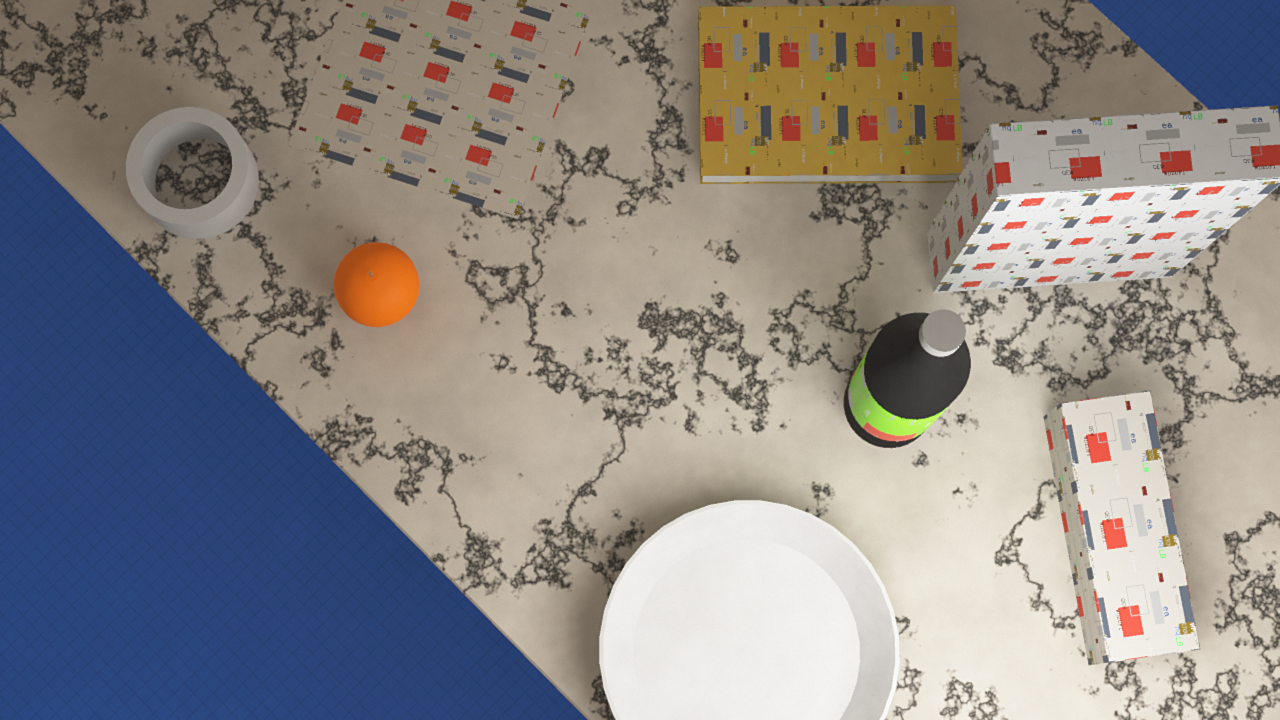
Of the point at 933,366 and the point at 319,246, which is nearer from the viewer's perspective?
the point at 933,366

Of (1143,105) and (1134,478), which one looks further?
(1143,105)

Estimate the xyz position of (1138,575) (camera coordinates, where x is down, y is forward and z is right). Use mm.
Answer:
(171, 1540, 395)

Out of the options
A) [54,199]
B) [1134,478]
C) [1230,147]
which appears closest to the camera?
[1230,147]

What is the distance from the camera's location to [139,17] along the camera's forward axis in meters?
1.701

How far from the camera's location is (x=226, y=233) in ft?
5.459

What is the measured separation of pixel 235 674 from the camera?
90.10 inches

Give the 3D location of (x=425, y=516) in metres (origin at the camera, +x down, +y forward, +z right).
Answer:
(0.130, 1.618, -0.178)

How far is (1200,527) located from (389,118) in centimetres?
76.9

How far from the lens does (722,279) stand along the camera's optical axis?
5.437 feet

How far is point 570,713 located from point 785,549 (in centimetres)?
74.7

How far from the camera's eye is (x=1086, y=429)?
1563 mm

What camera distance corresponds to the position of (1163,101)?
5.538ft

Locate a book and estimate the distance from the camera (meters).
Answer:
(829,94), 1.663 meters

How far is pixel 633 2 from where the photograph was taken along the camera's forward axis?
1.704 metres

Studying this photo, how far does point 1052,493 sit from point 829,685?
247mm

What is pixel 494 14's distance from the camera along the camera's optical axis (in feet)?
5.583

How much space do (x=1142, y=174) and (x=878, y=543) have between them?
40.9 cm
